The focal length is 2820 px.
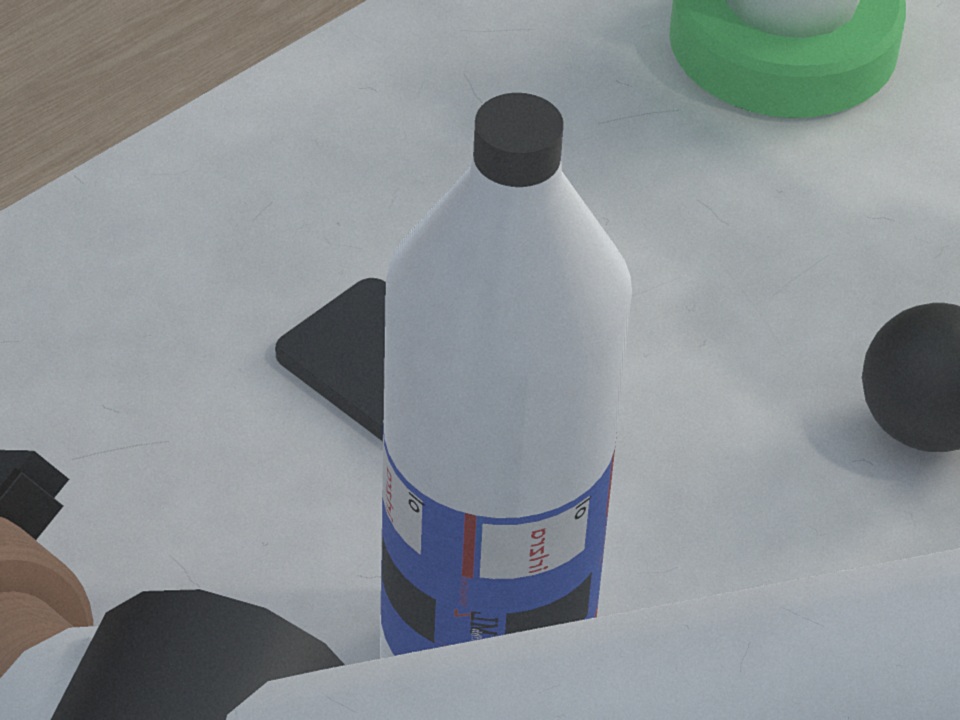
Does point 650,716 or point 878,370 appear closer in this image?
point 650,716

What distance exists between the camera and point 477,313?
97.1 cm

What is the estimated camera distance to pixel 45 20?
2.671 metres

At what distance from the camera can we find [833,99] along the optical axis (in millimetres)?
1406

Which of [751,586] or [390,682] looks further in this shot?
[751,586]

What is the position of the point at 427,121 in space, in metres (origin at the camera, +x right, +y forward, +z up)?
(-0.026, 1.405, 0.119)

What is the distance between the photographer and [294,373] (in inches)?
50.53

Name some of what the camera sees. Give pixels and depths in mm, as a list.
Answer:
- ball (917, 377): 1224 mm

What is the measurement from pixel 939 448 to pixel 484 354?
338mm

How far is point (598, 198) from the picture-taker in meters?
1.372

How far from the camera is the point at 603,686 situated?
805 mm

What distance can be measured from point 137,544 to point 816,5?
0.440m

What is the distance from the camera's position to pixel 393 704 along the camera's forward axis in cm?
82.6

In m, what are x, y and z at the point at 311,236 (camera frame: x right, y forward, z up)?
(-0.081, 1.347, 0.059)

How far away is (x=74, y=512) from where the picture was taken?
122.7 cm

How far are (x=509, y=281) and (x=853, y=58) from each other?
48.1cm

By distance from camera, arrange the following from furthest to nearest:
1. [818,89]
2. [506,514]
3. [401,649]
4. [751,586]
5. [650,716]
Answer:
[818,89] → [751,586] → [401,649] → [506,514] → [650,716]

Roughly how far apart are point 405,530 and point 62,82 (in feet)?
5.319
